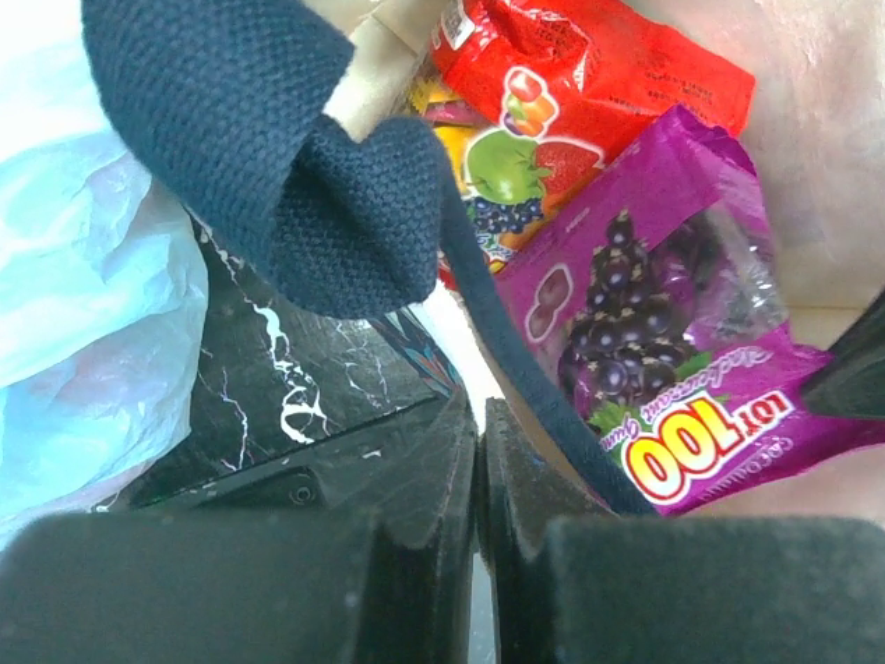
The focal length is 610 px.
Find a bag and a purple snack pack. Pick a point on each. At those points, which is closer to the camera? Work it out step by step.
Bag: at (57, 297), depth ≈ 17.0 cm
Purple snack pack: at (637, 288), depth ≈ 24.0 cm
Compare the depths: 17.0 < 24.0
Answer: bag
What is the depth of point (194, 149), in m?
0.08
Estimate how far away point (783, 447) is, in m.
0.23
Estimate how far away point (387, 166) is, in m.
0.09
